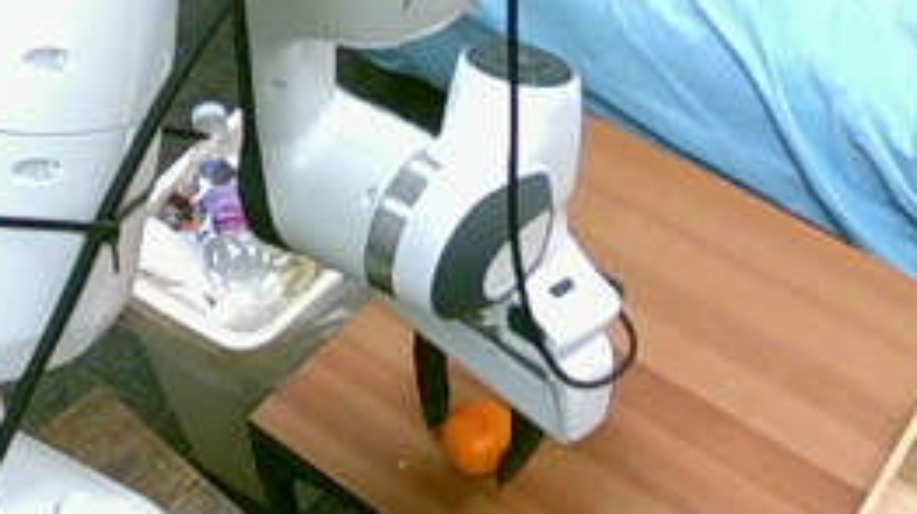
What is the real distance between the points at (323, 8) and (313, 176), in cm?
16.9
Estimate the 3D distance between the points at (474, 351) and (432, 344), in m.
0.058
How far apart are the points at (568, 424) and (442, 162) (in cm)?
22.4
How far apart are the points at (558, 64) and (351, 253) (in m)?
0.172
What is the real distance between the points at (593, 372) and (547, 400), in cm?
4.0
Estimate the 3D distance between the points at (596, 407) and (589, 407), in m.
0.009
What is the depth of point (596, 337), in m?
0.915
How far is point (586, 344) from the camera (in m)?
0.908
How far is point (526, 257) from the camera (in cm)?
81.6
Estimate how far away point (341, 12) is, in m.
0.652
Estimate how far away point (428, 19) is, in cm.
63.5
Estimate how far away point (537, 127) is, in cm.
82.6
